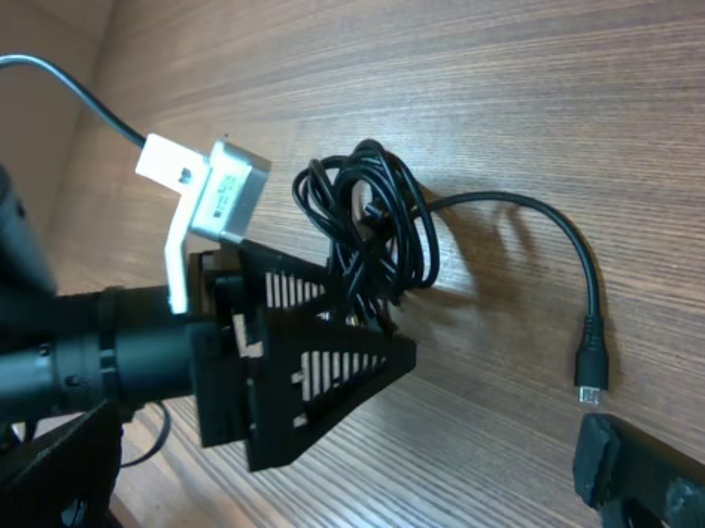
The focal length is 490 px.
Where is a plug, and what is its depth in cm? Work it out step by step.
Pixel: (590, 355)
Opposite edges: (591, 315), (591, 403)
Span in pixels = 403 - 315 = 88 px
Real span ~ 4.5 cm
Distance from the camera = focal length * real span / span in pixels = 490 * 4.5 / 88 = 25.1 cm
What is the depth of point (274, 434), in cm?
19.5
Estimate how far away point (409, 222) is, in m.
0.285
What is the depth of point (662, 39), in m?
0.262
